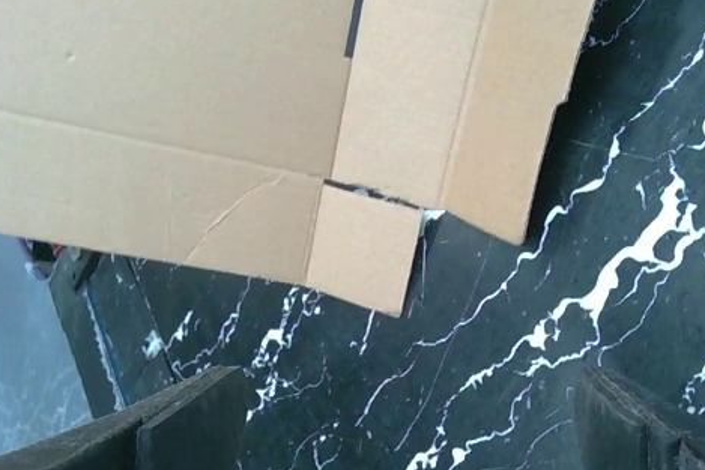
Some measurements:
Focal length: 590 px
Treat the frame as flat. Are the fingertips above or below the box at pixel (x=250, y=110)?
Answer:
below
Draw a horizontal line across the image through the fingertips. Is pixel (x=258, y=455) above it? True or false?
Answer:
false
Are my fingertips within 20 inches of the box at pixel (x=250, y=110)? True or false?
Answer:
true
